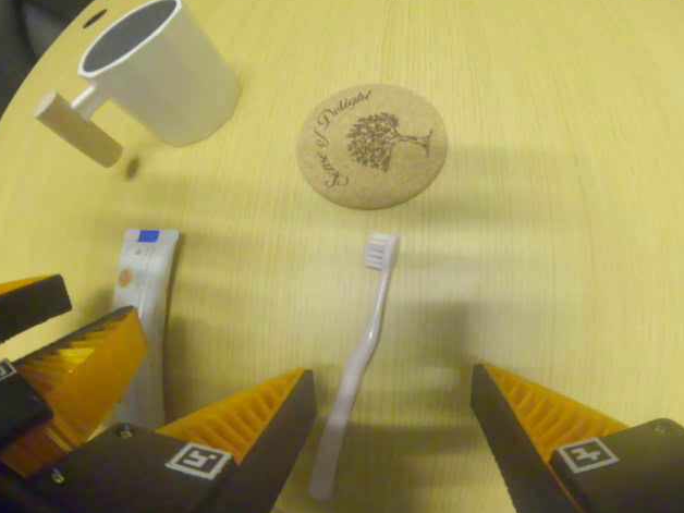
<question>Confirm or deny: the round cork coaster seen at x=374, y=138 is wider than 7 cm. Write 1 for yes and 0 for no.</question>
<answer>1</answer>
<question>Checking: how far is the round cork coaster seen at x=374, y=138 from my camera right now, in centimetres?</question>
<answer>20.3</answer>
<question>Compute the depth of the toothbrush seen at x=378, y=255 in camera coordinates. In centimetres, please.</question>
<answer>18.2</answer>
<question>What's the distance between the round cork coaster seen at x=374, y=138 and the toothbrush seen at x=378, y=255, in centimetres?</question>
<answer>8.0</answer>
